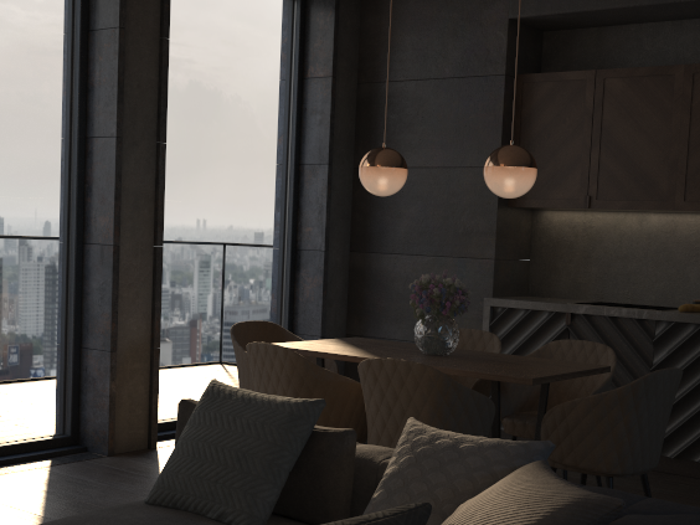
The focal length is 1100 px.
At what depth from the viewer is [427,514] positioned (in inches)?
87.9

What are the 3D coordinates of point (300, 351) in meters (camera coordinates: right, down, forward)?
(-0.23, 0.42, 5.17)

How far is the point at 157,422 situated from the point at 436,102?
2.87 meters

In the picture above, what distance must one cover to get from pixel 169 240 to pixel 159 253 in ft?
1.56

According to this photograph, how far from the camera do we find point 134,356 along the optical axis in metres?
6.34

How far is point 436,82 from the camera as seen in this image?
7526 mm

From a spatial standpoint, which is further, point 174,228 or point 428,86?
point 428,86

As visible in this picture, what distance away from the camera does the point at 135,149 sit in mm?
6285

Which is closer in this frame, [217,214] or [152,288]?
[152,288]

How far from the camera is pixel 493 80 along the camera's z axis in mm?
7263

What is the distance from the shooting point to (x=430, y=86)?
7555mm

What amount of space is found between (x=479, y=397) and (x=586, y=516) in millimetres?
1717

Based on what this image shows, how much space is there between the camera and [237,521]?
338 cm

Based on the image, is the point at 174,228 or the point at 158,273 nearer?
the point at 158,273

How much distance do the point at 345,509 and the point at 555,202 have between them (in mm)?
4044

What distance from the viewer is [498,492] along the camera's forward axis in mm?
2923

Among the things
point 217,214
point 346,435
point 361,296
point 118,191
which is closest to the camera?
point 346,435

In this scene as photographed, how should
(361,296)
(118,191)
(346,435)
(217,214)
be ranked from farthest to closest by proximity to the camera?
(361,296)
(217,214)
(118,191)
(346,435)

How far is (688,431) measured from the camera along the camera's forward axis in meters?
6.37

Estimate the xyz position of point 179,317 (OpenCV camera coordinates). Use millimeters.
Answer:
(-1092, 351, 6989)

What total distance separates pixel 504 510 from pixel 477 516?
92 millimetres

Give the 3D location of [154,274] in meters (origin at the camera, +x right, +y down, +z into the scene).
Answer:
(-1.15, 0.07, 6.42)

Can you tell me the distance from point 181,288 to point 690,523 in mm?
4563
